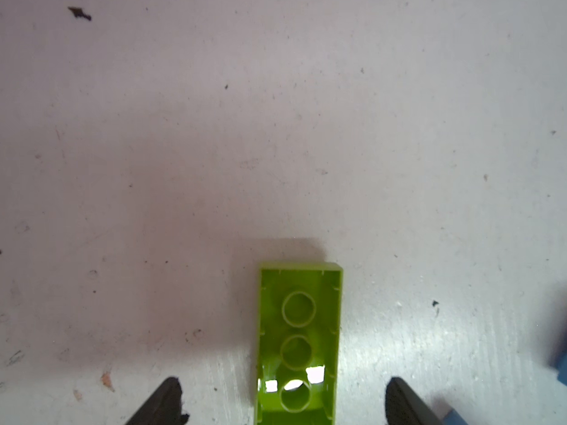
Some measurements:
1. How far are the pincers' tips from the lime green brick?
Approximately 2.5cm.
